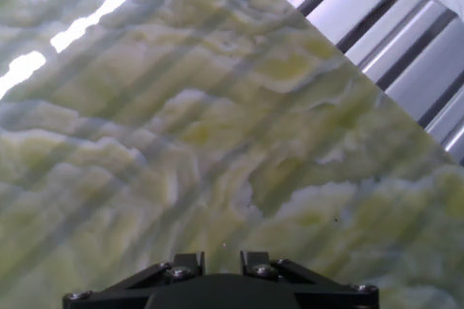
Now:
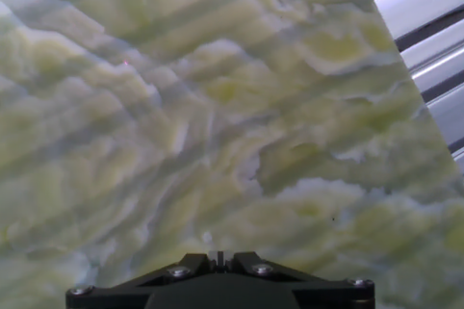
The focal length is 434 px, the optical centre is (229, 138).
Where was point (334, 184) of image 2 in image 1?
[325, 187]
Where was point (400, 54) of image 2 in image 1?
[345, 55]
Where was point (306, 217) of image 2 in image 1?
[310, 225]
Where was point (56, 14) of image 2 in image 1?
[32, 113]
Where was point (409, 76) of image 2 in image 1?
[360, 71]
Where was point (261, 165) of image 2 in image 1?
[254, 190]
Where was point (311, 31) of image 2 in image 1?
[260, 59]
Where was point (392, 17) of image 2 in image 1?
[327, 27]
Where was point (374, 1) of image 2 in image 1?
[307, 18]
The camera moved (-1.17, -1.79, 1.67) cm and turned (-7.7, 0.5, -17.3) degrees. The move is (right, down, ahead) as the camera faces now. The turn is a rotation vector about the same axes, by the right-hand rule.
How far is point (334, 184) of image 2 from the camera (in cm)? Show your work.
Same point in image 1: (325, 187)
Lens distortion: small
With the camera's turn undone = (325, 187) rotated by (7.7, -0.5, 17.3) degrees = (310, 155)
Disparity in y = 155 − 184 = -29 px
Pixels from centre = 155 − 138 = 17 px
Depth = (focal length × move down − pixels from centre × move ahead) ÷ disparity = (434 × (-1.79) − 17 × 1.67) ÷ (-29) = (-776.86 − 28.39) ÷ (-29) = -805.25 ÷ (-29) = 27.8 cm
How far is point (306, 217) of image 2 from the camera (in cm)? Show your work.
Same point in image 1: (310, 225)
Lens distortion: small
With the camera's turn undone = (310, 225) rotated by (7.7, -0.5, 17.3) degrees = (284, 185)
Disparity in y = 185 − 217 = -32 px
Pixels from centre = 185 − 138 = 47 px
Depth = (focal length × move down − pixels from centre × move ahead) ÷ disparity = (434 × (-1.79) − 47 × 1.67) ÷ (-32) = (-776.86 − 78.49) ÷ (-32) = -855.35 ÷ (-32) = 26.7 cm
